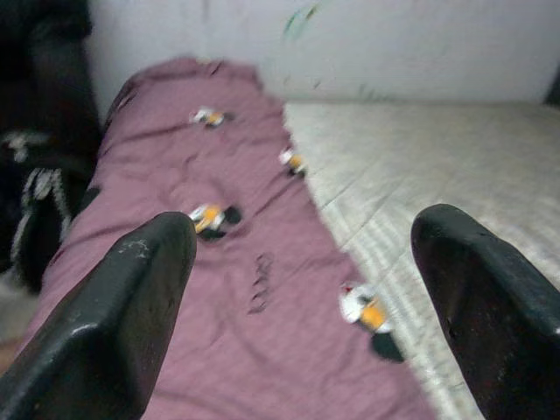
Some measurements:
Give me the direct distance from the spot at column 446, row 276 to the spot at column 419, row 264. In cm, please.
Estimated: 1.5cm.

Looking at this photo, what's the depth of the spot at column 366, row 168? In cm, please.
93.7cm from the camera.

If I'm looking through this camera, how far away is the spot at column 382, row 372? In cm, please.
Estimated at 44.1cm.

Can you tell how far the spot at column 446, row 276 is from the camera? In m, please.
The depth is 0.084m.

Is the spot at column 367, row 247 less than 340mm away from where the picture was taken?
No

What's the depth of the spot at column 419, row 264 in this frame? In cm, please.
I'd estimate 9.9cm.

